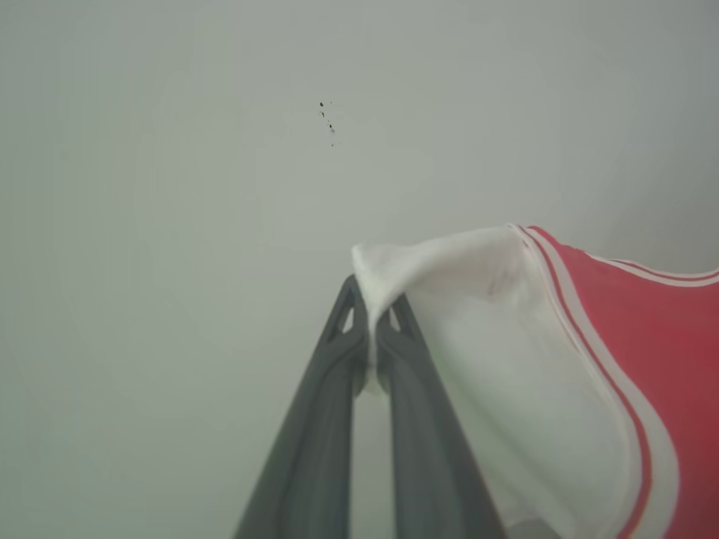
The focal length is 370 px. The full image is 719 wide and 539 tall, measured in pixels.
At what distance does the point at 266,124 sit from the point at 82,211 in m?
0.209

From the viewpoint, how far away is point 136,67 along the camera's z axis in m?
0.375

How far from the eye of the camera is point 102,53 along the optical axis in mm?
368

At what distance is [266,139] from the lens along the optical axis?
421 mm

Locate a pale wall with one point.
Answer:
(131,225)

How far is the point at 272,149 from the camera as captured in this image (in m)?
0.426

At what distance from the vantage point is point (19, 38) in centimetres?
35.4

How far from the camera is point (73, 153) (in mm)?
376

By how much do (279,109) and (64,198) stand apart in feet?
0.783

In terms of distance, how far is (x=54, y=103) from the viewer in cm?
36.8

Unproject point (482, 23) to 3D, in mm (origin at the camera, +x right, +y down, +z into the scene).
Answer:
(146, -294, 414)

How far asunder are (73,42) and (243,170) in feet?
0.655

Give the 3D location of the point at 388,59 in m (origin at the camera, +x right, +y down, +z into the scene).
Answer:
(0.033, -0.244, 0.414)

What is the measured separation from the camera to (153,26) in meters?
0.371

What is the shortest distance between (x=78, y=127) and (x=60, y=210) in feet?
0.283
